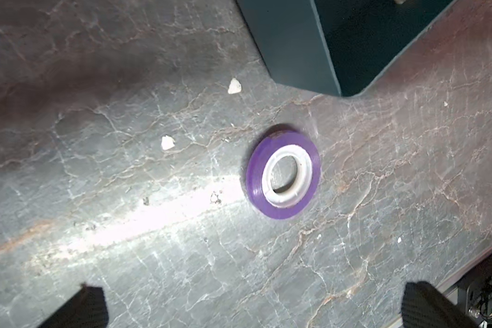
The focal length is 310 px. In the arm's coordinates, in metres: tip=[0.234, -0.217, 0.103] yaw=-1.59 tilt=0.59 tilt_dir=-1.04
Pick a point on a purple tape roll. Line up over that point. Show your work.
Purple tape roll: at (284, 143)
Spot straight below the gripper: (172, 192)
Offset right in the image ≈ 0.071 m
Offset up in the image ≈ 0.019 m
Image right, in the arm's axes = (cos(yaw), sin(yaw)) = (cos(-1.59), sin(-1.59)) = (-0.019, -1.000)
Image up, in the arm's axes = (-sin(yaw), cos(yaw)) = (1.000, -0.019)
Move = offset right · image right + offset up · image up = 0.071 · (-0.019, -1.000) + 0.019 · (1.000, -0.019) = (0.018, -0.071) m
Target = tip + move = (0.234, -0.217) + (0.018, -0.071) = (0.252, -0.288) m
Length of the move = √(0.018² + (-0.071)²) = 0.073 m
Lined up already (within 0.02 m)? 0.073 ≥ 0.02, so no
